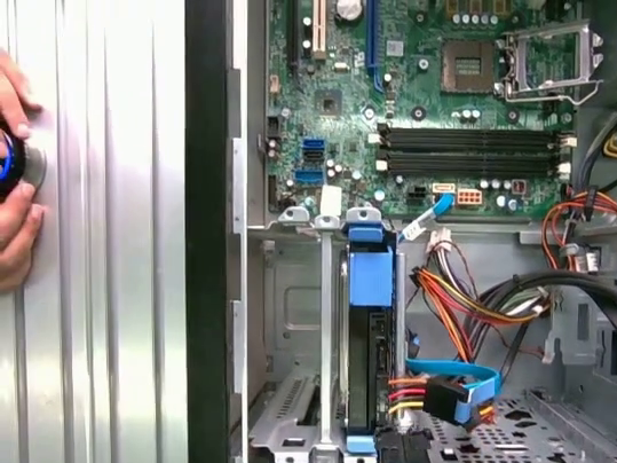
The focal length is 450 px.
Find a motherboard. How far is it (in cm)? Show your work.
Location: (390, 111)
Endpoints: (268, 103), (572, 112)
Apparent size = sqrt((572 - 268)**2 + (112 - 103)**2) = 304 px
True size ~ 24.6 cm
Distance = focal length * true size / apparent size = 450 * 24.6 / 304 = 36.4 cm
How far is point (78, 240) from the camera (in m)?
0.38
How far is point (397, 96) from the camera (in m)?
0.36
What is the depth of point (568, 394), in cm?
37.5
